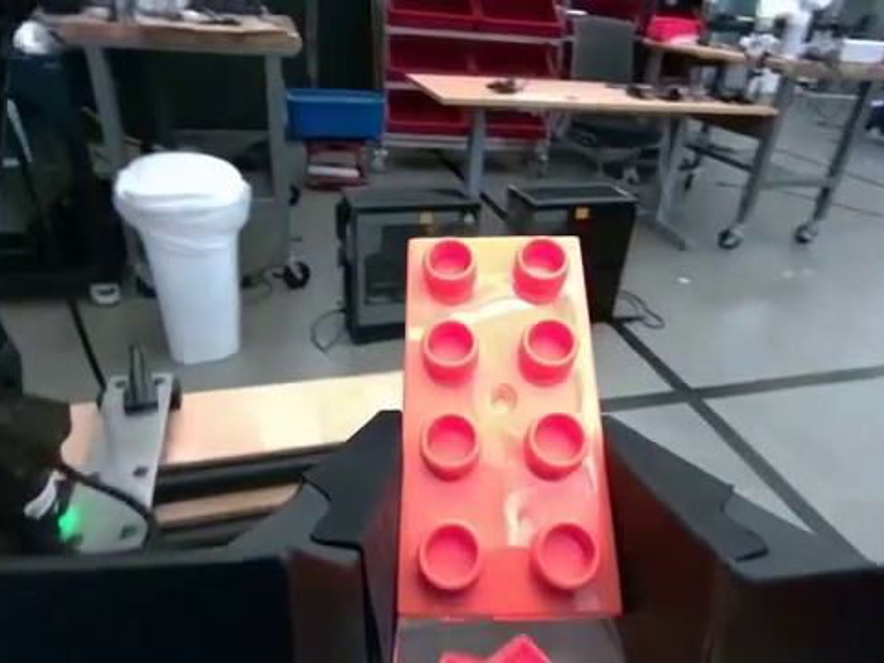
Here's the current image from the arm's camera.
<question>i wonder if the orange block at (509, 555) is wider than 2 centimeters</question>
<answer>yep</answer>
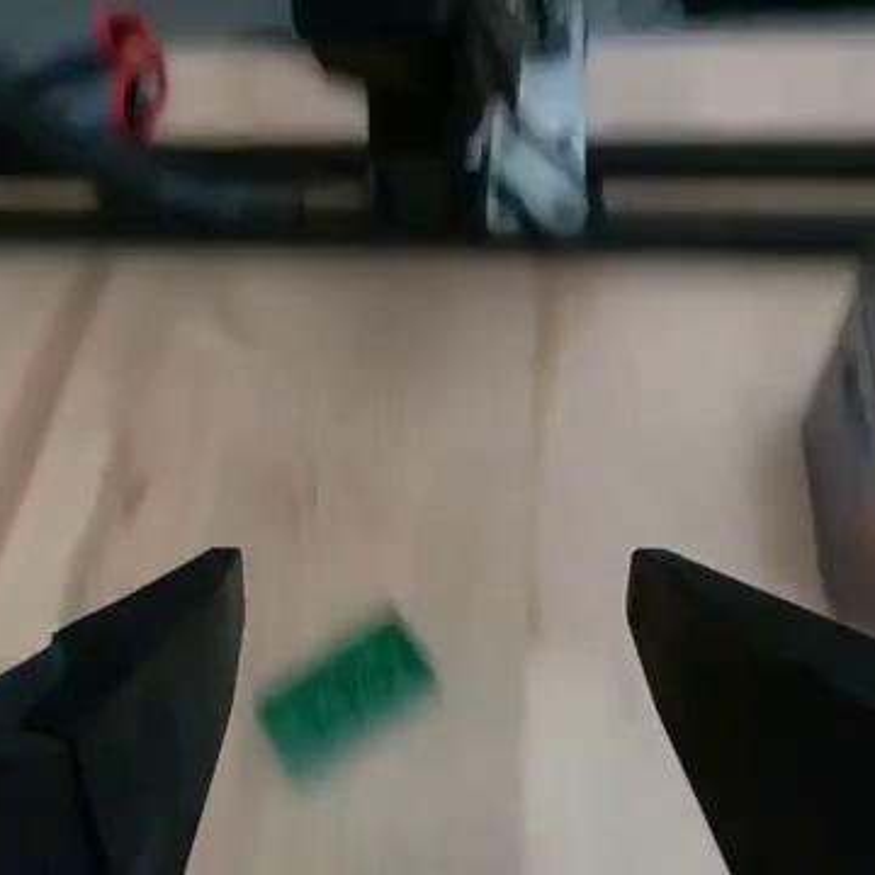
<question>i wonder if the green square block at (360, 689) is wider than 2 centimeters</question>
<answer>yep</answer>
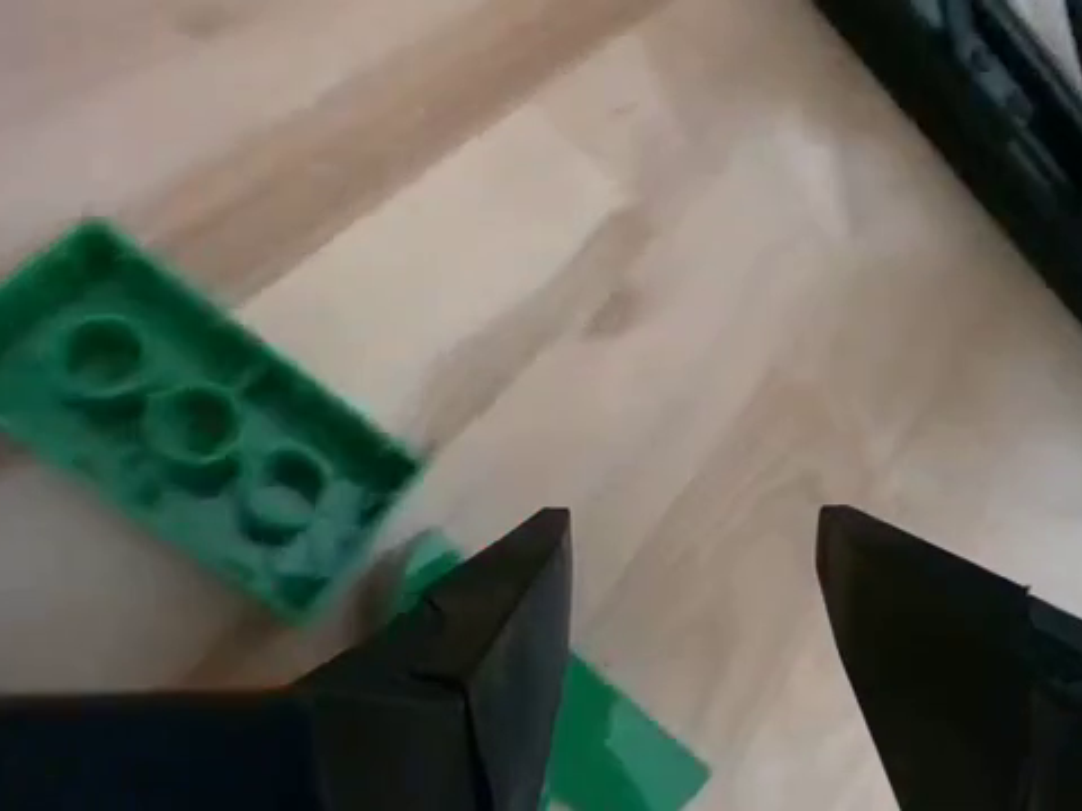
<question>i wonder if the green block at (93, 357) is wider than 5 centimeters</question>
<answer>nope</answer>
